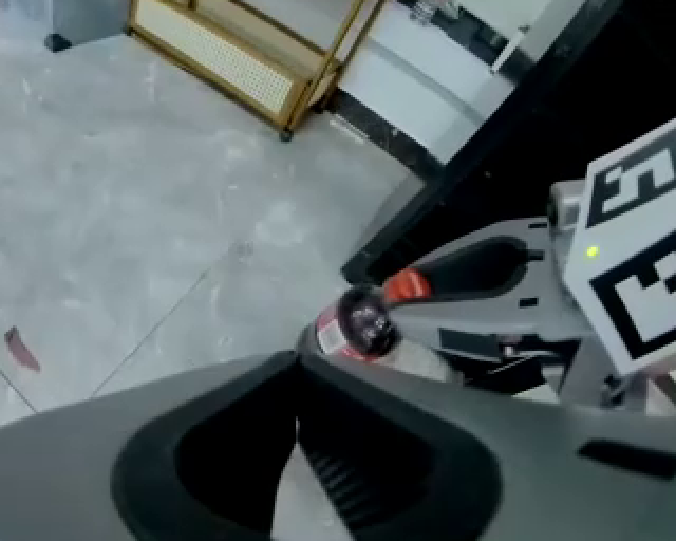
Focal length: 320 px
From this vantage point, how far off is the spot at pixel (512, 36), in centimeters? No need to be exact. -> It's 81 centimeters away.
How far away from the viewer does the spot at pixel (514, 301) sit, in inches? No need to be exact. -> Its depth is about 6 inches.
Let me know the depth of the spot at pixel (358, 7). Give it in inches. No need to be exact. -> I'd say 22 inches.
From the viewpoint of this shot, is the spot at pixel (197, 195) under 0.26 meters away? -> no
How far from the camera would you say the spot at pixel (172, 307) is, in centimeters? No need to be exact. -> Estimated at 49 centimeters.
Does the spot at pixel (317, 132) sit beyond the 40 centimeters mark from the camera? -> yes
